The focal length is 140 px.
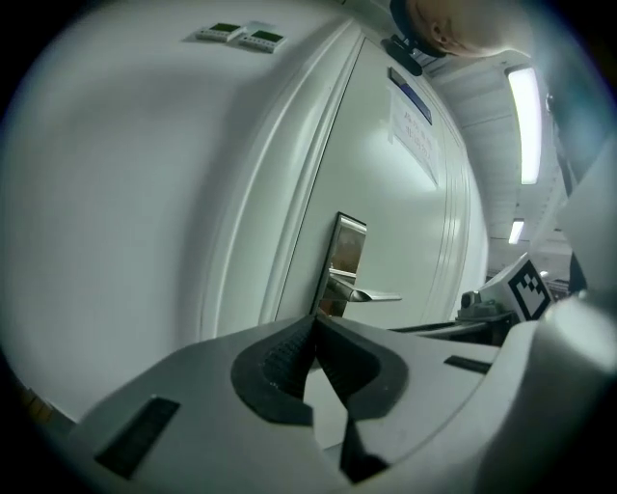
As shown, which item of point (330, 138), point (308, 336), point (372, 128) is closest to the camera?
point (308, 336)

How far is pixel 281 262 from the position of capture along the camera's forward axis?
0.212m

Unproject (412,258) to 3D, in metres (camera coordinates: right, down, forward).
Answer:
(0.292, 0.038, 0.367)

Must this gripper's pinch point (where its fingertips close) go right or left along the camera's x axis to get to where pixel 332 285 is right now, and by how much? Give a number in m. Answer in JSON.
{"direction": "right", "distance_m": 0.030}

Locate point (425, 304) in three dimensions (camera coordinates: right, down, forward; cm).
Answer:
(43.8, 22.7, 44.4)

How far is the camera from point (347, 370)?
0.210ft

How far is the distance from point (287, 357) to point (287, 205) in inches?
7.23

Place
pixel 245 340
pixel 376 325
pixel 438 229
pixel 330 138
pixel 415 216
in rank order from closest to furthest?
pixel 245 340 → pixel 330 138 → pixel 376 325 → pixel 415 216 → pixel 438 229

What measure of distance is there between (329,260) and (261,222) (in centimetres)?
12.6

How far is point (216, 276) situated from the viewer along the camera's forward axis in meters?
0.156

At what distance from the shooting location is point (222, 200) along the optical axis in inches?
6.47

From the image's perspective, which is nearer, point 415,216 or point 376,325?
point 376,325

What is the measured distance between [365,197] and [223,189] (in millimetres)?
252

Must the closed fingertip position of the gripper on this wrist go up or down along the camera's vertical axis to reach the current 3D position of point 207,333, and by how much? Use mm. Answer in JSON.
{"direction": "down", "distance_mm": 66}

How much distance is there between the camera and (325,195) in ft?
0.784

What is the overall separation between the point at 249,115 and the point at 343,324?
0.287 meters

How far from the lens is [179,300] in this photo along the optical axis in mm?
151

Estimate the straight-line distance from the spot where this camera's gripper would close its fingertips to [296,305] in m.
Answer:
0.135

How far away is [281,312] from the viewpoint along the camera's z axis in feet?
0.729

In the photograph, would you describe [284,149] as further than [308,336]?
Yes

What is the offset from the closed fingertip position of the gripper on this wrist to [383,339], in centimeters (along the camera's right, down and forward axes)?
(2.9, -0.6, -4.9)

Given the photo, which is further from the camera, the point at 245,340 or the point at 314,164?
the point at 314,164

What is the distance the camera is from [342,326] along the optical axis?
8.1 cm

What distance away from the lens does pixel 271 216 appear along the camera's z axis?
7.55 inches

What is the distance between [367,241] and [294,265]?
15.9cm

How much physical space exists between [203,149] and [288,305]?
0.876 ft

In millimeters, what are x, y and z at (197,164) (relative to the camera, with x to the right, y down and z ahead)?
(-152, -108, 151)
